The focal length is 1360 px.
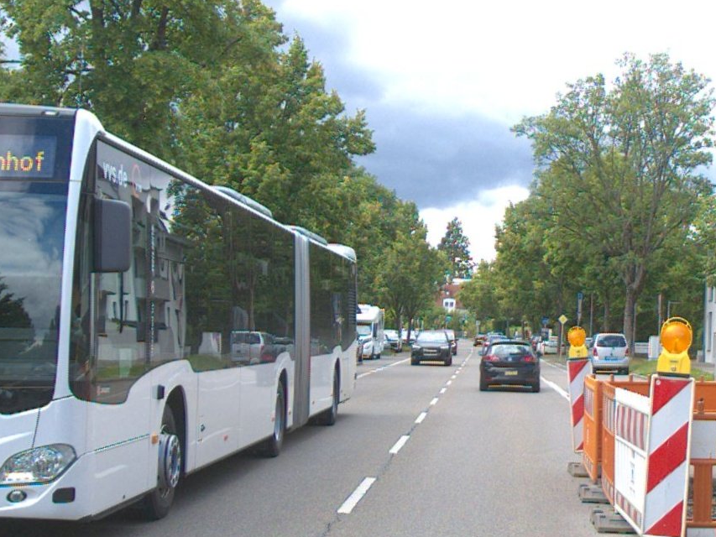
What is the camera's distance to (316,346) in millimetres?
20159

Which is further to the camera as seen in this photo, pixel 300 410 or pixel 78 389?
pixel 300 410

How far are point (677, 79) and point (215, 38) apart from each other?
4050cm

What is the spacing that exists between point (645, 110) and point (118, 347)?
5933 cm

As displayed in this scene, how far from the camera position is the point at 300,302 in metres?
18.8

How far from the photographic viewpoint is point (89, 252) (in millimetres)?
9691

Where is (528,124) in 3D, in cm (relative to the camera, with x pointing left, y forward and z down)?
(-897, 7120, -722)

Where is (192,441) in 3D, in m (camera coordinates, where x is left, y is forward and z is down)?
(1.43, 11.96, 1.44)

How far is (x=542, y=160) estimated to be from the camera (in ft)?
231

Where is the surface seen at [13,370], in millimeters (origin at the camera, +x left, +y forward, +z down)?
(2362, 9570, 674)

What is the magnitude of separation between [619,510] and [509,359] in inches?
1035

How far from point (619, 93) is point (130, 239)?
60188 millimetres

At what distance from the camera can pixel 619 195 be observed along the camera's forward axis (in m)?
69.7

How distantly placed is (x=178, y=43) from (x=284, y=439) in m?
21.1

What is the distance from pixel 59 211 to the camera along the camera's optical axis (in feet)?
31.7

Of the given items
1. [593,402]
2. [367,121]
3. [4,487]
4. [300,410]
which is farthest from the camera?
[367,121]

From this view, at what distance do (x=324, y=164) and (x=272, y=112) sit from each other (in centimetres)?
261

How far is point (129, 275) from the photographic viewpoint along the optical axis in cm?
977

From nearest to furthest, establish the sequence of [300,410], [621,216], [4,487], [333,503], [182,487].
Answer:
[4,487] < [182,487] < [333,503] < [300,410] < [621,216]

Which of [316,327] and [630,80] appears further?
[630,80]

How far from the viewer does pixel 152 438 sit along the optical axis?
10563mm

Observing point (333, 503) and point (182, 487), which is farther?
point (333, 503)

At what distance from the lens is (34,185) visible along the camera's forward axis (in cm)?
980
